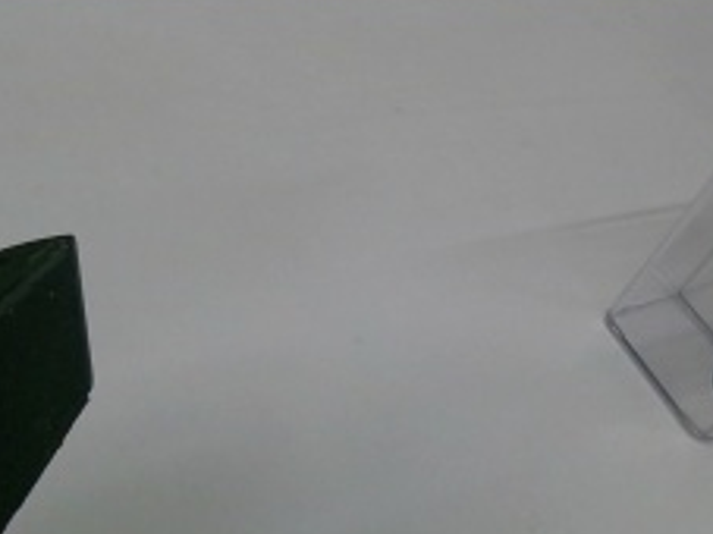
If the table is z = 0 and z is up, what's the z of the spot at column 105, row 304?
Its height is 0.0 cm.
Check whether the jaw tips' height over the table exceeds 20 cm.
no
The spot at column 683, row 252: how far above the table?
Its height is 4.8 cm.
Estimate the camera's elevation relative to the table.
It's 18.9 cm up.
